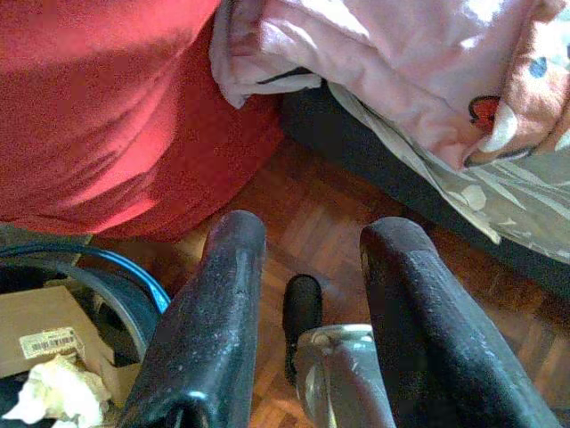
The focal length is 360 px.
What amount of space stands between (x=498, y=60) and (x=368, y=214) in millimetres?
452

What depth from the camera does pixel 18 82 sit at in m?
0.159

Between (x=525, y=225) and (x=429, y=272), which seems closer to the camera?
(x=429, y=272)

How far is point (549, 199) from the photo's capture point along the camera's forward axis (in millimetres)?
377

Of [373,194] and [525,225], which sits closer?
[525,225]

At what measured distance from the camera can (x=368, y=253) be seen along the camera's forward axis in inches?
3.87

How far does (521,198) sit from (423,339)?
0.418 metres

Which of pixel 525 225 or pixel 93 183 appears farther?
pixel 525 225

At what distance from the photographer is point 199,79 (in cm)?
42.3

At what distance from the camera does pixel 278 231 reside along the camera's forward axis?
0.703m

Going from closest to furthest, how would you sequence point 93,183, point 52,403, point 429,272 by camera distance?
point 429,272 → point 93,183 → point 52,403

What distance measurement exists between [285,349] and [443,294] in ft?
2.167

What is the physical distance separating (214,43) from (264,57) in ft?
0.258

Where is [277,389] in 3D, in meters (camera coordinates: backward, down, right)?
(-0.667, 0.337, -0.023)

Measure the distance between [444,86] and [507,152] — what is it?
0.242 ft

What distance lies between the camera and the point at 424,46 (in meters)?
0.288

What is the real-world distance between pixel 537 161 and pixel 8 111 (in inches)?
15.53

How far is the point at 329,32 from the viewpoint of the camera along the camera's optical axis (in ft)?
1.010

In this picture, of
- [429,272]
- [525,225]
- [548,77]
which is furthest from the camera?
[525,225]

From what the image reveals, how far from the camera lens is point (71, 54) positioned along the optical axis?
0.168m

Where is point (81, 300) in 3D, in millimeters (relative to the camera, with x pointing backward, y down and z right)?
(-499, 130, -289)

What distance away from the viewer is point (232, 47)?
1.296 ft

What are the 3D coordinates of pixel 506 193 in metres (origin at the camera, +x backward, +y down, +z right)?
(-0.413, -0.015, 0.248)
